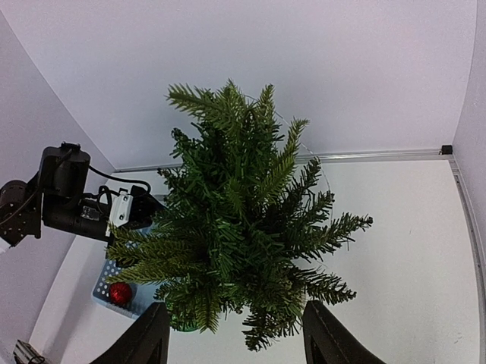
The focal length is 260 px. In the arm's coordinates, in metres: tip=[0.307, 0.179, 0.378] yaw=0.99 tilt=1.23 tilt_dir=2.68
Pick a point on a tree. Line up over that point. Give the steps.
Tree: at (243, 228)
Spot straight below the gripper: (311, 358)
Offset right in the image ≈ -0.019 m
Offset up in the image ≈ 0.091 m
Image right, in the arm's axes = (cos(yaw), sin(yaw)) = (cos(0.99), sin(0.99)) = (0.549, 0.836)
Image up, in the arm's axes = (-sin(yaw), cos(yaw)) = (-0.836, 0.549)
Move = offset right * image right + offset up * image up = -0.019 * (0.549, 0.836) + 0.091 * (-0.836, 0.549) = (-0.087, 0.034) m
Target = tip + move = (0.307, 0.179) + (-0.087, 0.034) = (0.220, 0.213) m
Length of the move = sqrt((-0.087)^2 + 0.034^2) = 0.093 m
Already lined up (within 0.02 m)? 0.093 >= 0.02, so no
